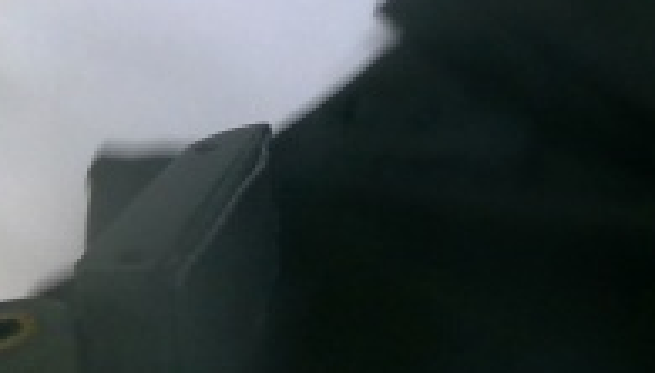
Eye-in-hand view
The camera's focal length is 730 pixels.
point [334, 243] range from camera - 8.2 inches
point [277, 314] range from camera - 7.9 inches
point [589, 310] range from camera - 7.1 inches
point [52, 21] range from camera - 11.1 inches
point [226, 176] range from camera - 3.5 inches
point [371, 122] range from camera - 9.1 inches
